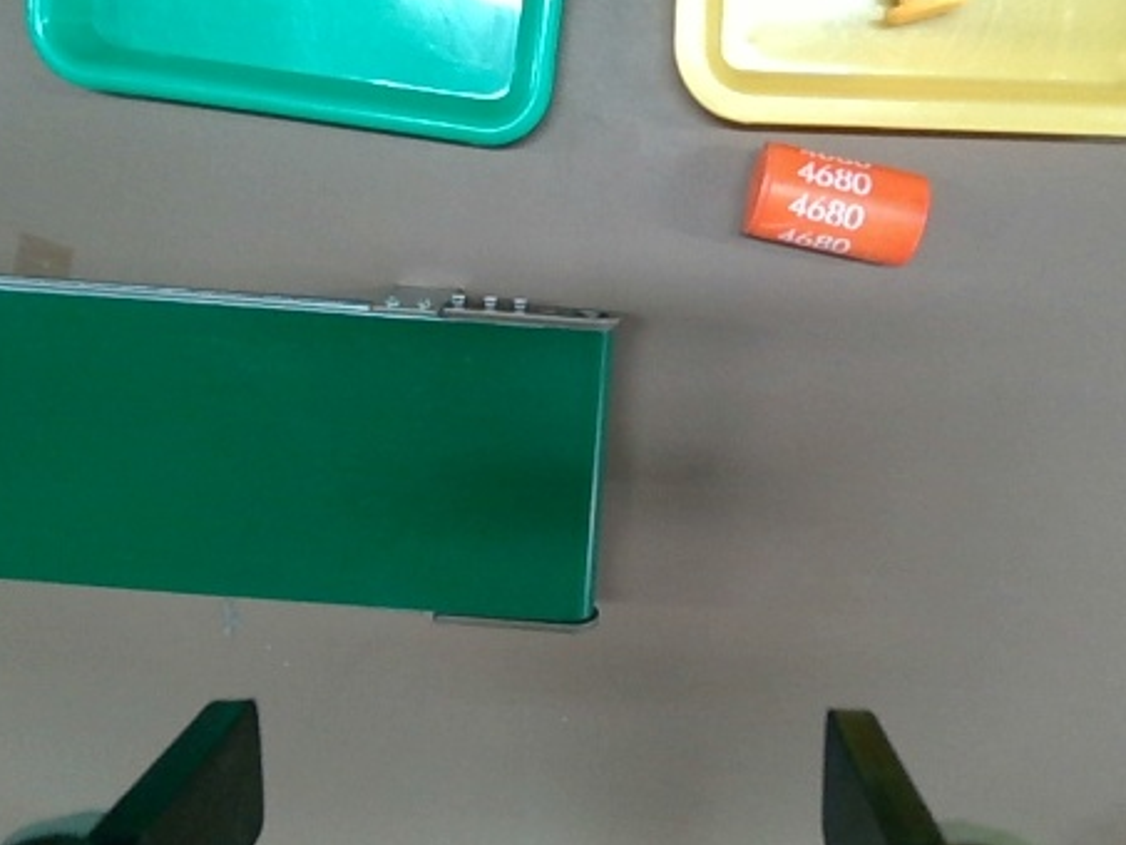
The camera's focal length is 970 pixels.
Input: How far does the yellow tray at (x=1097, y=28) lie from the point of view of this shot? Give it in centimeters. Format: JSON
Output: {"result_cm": 47.1}
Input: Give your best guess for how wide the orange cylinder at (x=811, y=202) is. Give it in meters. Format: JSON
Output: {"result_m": 0.045}
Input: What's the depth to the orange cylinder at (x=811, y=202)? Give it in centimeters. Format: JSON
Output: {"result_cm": 46.1}
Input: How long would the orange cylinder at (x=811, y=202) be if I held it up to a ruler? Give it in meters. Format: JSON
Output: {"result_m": 0.086}
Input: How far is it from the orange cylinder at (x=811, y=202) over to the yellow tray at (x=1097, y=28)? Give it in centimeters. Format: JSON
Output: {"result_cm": 16.9}
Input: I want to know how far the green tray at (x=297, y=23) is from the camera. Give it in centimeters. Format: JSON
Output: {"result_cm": 47.7}
